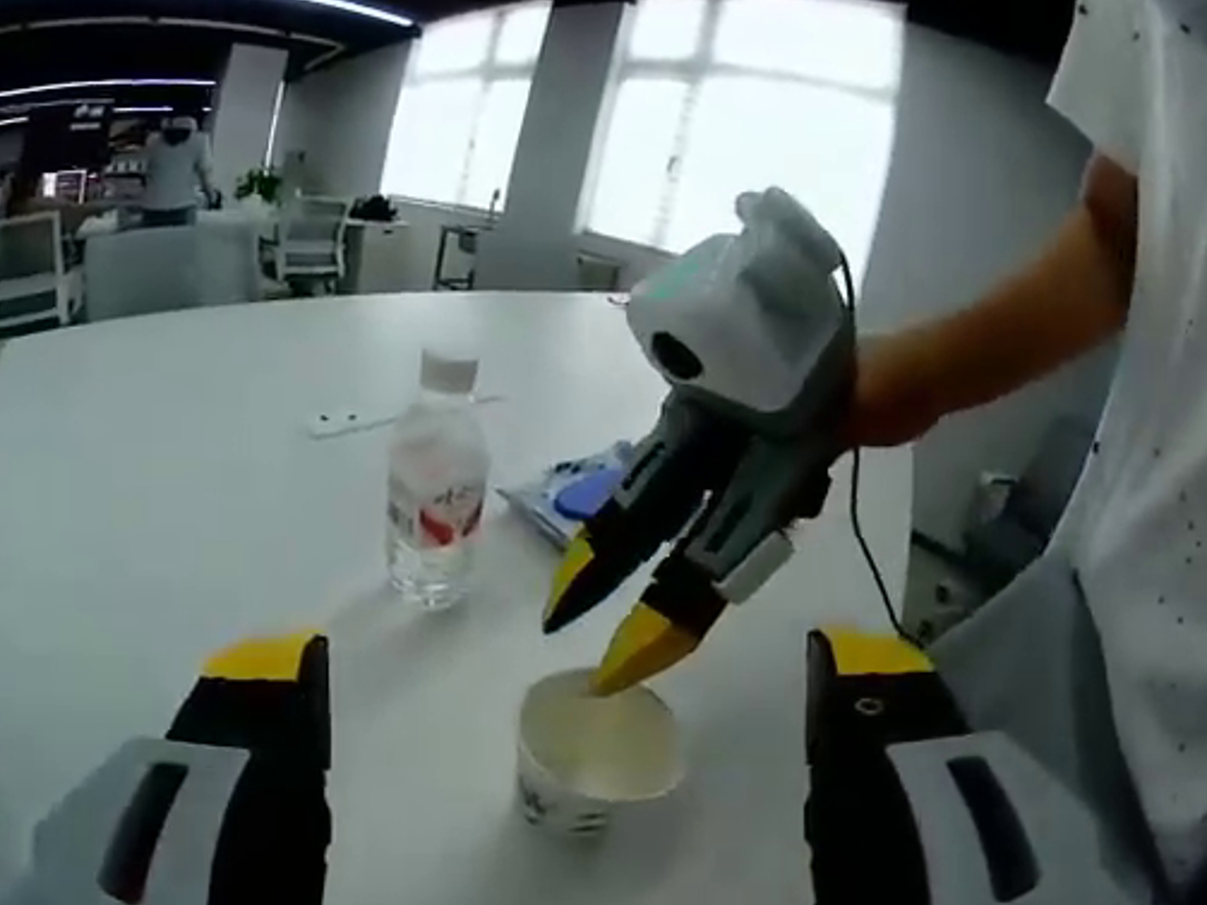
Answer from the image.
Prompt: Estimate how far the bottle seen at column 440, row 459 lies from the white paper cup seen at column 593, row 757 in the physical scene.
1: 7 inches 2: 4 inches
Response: 1: 7 inches

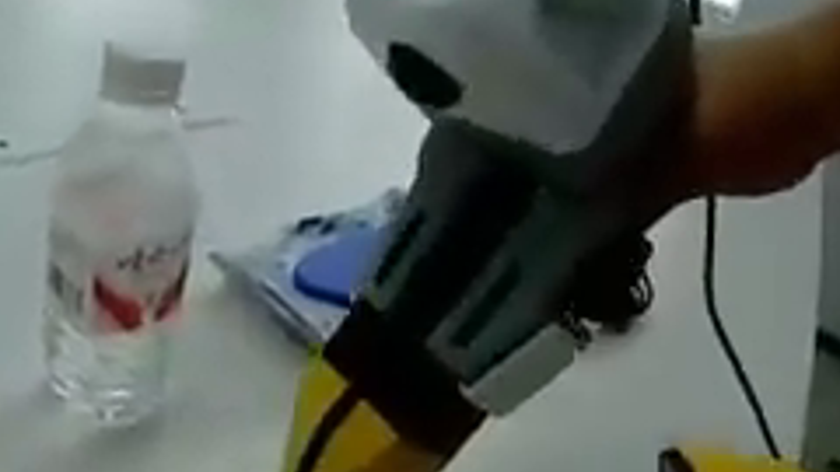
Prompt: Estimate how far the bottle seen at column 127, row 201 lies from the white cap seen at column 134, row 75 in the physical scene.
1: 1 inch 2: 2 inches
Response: 2: 2 inches

